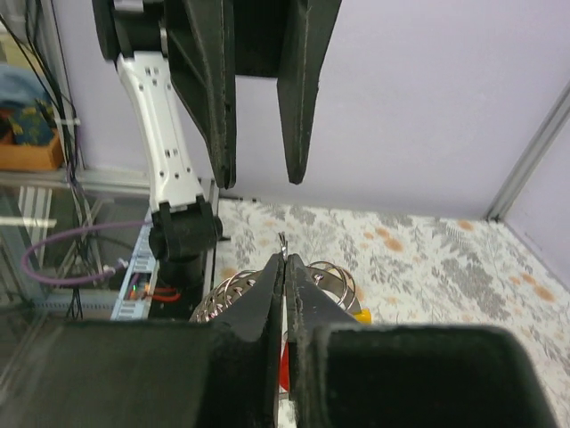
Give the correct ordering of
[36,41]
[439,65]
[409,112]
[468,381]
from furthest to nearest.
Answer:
[409,112] → [439,65] → [36,41] → [468,381]

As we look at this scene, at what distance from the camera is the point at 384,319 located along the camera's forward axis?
55.3 centimetres

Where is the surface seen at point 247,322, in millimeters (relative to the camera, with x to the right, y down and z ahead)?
(-9, 23, 78)

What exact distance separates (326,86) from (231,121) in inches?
23.73

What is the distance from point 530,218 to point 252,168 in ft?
2.21

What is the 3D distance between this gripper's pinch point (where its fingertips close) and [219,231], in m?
0.35

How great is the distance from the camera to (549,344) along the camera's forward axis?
22.50 inches

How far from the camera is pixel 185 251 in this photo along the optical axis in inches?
17.52

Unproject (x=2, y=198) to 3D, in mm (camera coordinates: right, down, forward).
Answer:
(-528, -36, 637)

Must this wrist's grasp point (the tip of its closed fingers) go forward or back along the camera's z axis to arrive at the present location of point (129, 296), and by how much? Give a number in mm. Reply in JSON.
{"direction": "forward", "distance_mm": 352}

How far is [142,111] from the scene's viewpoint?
1.397ft

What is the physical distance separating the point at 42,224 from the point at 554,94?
1.05m

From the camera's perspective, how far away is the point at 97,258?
55.5 cm

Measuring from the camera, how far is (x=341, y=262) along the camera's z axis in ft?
2.11

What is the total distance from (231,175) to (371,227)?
0.65 meters

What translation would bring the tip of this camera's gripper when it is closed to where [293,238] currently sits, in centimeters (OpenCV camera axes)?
(1.1, 2.1, 52.4)

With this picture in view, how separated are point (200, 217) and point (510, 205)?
0.81 metres

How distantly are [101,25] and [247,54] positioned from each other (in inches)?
13.05

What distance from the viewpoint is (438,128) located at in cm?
76.6

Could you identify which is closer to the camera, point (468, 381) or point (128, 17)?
point (468, 381)

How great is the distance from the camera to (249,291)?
0.10 m

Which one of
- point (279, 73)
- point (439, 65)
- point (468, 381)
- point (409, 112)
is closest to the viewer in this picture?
point (468, 381)

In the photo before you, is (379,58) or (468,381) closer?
(468,381)

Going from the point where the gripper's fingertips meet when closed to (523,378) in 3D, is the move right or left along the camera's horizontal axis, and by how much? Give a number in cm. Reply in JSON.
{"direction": "right", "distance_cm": 2.2}

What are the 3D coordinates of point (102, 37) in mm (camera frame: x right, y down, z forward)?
(-221, -215, 410)

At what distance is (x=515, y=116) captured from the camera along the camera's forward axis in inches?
30.20

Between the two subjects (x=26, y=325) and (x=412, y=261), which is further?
(x=412, y=261)
